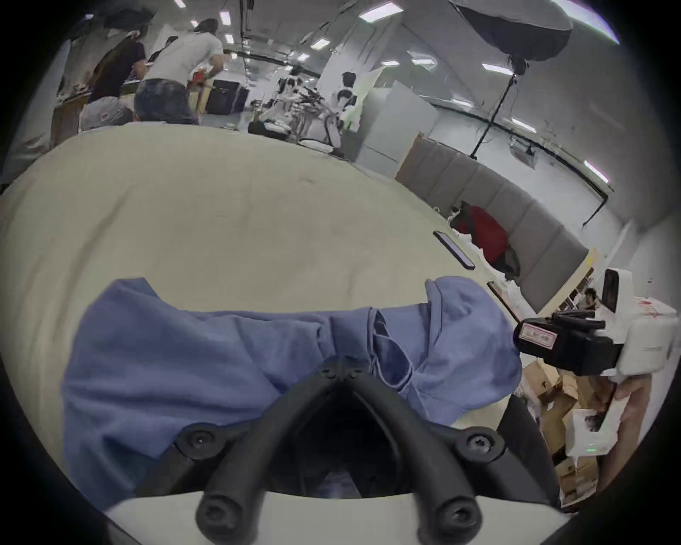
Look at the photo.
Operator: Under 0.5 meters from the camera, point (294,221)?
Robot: Yes
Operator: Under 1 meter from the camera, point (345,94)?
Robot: No
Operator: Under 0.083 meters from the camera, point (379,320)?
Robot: No
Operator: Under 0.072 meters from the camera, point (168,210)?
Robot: No
